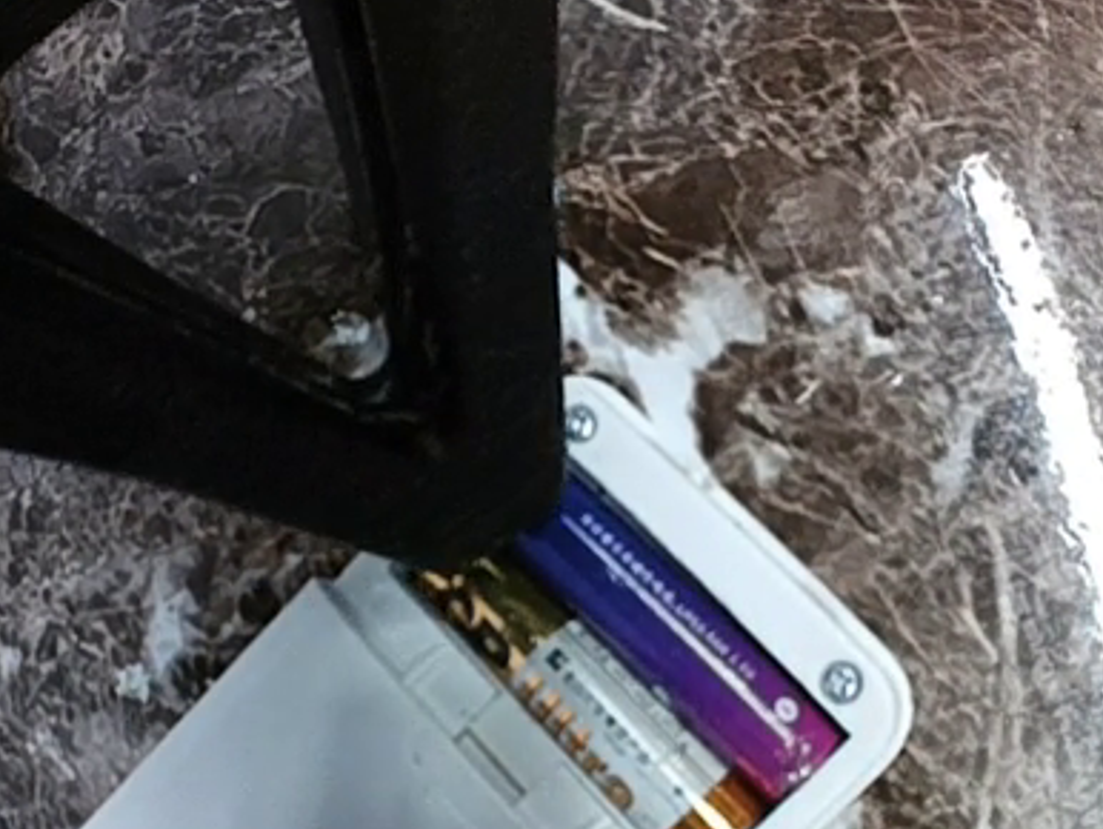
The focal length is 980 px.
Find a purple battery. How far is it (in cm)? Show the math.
Location: (595, 561)
Edges: (639, 679), (716, 602)
Size in the image = sqrt((716 - 639)^2 + (679 - 602)^2) = 109 px
Actual size: about 1.0 cm
Distance from the camera = focal length * actual size / size in the image = 980 * 1.0 / 109 = 9.0 cm
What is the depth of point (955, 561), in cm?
9.1
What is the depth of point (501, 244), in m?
0.068
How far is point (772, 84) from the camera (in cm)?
10.5
